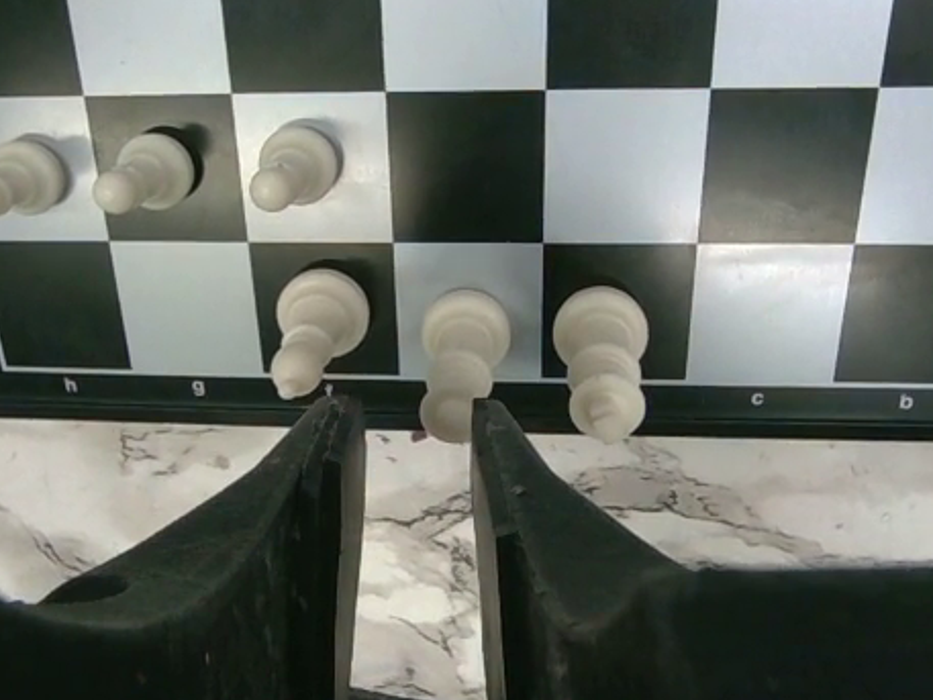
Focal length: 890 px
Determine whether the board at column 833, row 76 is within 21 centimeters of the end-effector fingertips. Yes.
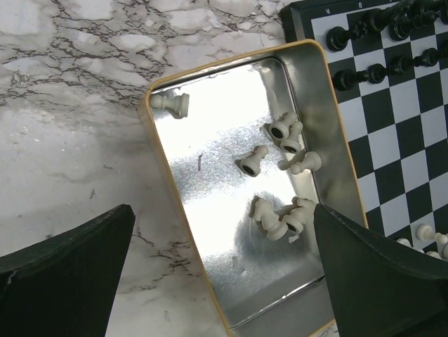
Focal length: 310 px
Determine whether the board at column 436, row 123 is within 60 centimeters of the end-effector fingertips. Yes.
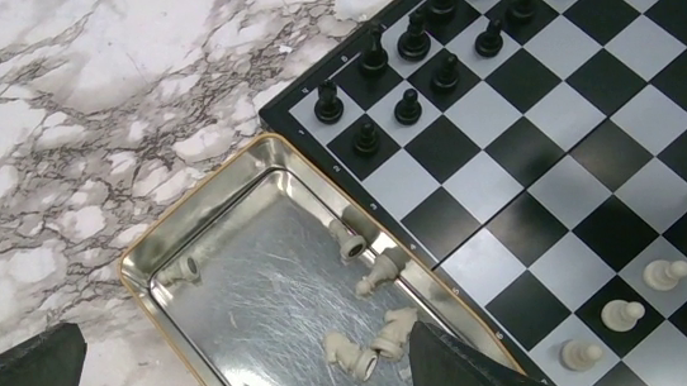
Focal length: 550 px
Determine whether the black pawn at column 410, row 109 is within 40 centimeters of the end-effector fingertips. Yes.
